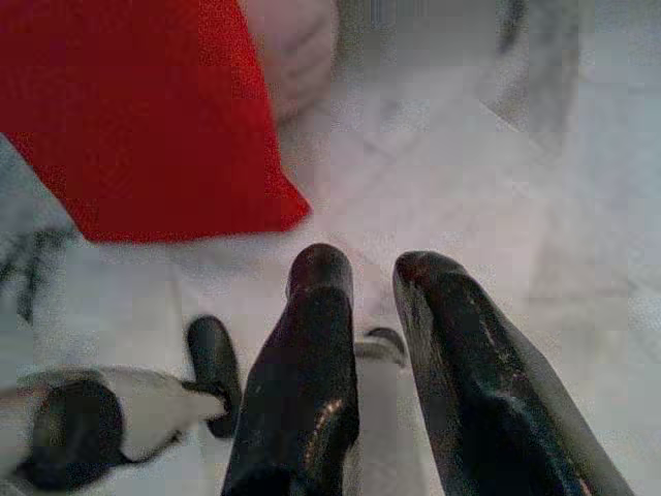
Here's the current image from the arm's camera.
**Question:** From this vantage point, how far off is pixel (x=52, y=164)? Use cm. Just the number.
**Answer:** 54.4

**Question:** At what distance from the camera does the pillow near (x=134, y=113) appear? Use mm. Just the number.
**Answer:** 454

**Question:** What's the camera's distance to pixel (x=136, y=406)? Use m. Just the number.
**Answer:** 0.366

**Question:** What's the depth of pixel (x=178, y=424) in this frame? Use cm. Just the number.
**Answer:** 43.0

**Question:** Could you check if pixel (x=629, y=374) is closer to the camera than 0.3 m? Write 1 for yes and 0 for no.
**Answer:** 0

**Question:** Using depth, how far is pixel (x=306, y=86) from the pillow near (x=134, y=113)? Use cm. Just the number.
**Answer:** 25.0

